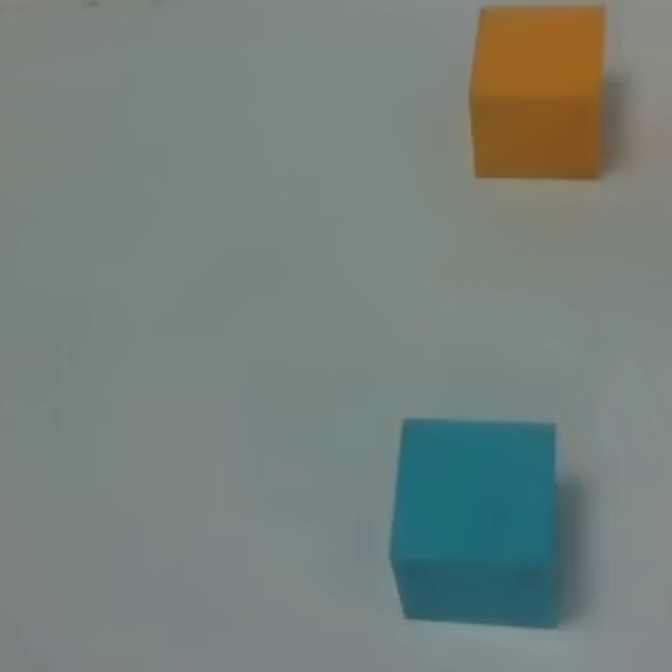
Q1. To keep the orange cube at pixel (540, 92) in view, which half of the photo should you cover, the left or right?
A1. left

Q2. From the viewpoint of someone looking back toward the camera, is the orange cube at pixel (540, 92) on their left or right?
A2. left

